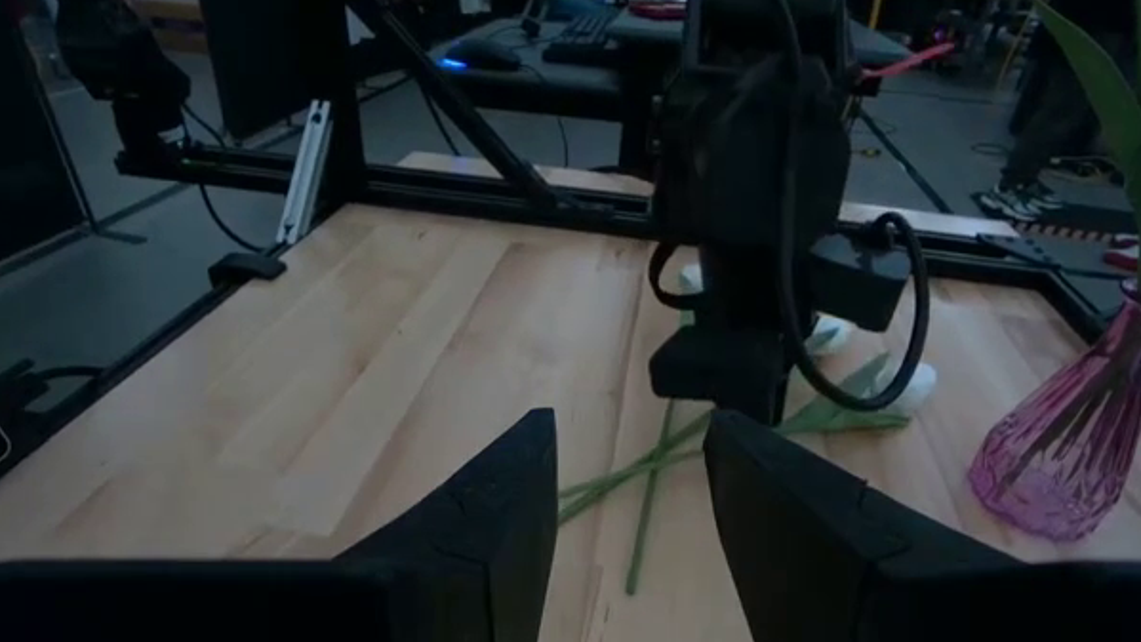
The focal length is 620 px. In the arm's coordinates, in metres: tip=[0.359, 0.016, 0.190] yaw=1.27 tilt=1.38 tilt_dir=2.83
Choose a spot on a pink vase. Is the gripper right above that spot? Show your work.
Pink vase: at (1054, 460)
Spot straight below the gripper: below the picture
Error right in the picture ≈ 0.254 m
Error up in the picture ≈ 0.160 m
Picture right, in the arm's axes = (cos(yaw), sin(yaw)) = (cos(1.27), sin(1.27)) = (0.296, 0.955)
Picture up, in the arm's axes = (-sin(yaw), cos(yaw)) = (-0.955, 0.296)
Move = error right × picture right + error up × picture up = 0.254 × (0.296, 0.955) + 0.160 × (-0.955, 0.296) = (-0.078, 0.290) m
Target = tip + move = (0.359, 0.016) + (-0.078, 0.290) = (0.281, 0.306) m
Length of the move = √((-0.078)² + 0.290²) = 0.300 m
Lined up (within 0.02 m)? 0.300 ≥ 0.02, so no
